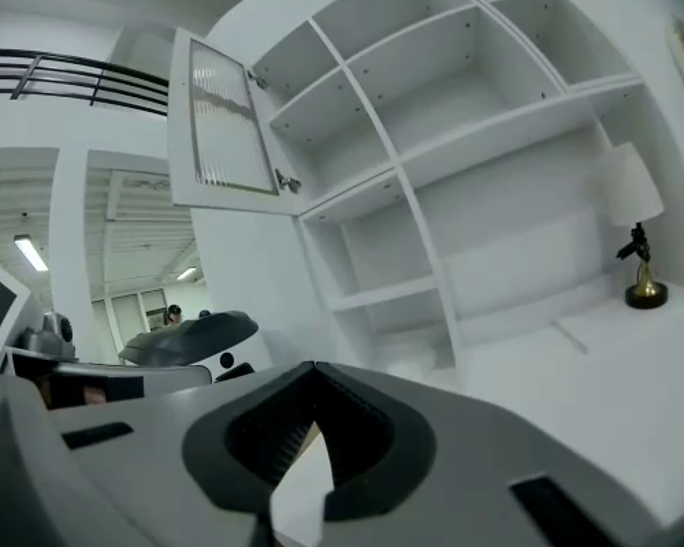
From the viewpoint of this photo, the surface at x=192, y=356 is 21.1 in away.
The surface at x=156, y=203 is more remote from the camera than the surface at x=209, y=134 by 64.1 in.
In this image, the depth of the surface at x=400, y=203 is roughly 26.4 in.
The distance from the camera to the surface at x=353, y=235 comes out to 29.8 in.
